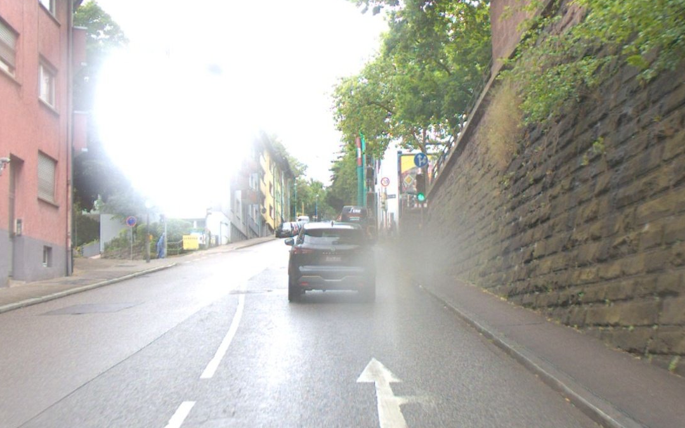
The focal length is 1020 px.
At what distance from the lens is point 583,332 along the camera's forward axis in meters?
13.6

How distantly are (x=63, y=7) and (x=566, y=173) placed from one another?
21288mm

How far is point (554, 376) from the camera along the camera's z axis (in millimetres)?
10369

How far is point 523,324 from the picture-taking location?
1544 centimetres

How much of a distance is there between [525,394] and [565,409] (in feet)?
2.76

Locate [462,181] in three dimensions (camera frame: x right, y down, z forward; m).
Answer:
(3.47, -0.90, 29.72)

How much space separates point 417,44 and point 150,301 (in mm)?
13955

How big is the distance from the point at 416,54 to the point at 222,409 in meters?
31.9

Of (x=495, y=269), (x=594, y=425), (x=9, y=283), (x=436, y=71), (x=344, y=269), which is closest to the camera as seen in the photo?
(x=594, y=425)

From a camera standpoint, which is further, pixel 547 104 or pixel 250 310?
pixel 250 310

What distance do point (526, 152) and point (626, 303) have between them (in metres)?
9.04

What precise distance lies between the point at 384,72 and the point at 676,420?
38841 mm

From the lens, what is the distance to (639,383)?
9605 mm

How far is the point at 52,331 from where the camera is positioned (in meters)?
16.2

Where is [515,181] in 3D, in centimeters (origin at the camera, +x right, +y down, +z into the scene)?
(361, -65, 2122)

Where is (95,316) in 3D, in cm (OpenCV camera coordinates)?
(-453, 180, 1887)

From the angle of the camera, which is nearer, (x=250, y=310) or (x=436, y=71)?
(x=250, y=310)

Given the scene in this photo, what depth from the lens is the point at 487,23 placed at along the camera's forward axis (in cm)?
3098

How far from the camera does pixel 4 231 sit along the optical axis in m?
26.6

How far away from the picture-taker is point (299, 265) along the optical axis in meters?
20.2

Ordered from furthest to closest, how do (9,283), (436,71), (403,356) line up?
(436,71)
(9,283)
(403,356)

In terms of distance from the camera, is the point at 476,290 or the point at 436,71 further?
the point at 436,71

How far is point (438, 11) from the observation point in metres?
34.7
